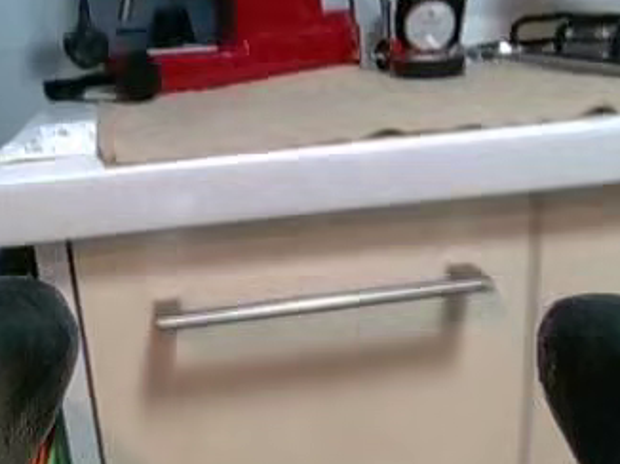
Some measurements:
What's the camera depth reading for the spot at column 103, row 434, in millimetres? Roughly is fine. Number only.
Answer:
469
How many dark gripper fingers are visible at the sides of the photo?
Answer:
Two dark gripper fingers are visible.
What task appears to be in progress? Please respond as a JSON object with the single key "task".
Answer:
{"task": "possibly approaching a handle to open a drawer or cupboard"}
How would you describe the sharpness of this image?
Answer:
Somewhat soft and blurry.
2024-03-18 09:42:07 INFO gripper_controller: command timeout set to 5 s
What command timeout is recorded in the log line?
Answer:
The command timeout is recorded as 5 s.
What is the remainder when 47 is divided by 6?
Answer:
Five.
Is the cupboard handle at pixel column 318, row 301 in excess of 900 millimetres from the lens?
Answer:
No
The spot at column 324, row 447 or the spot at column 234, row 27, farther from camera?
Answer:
spot at column 234, row 27
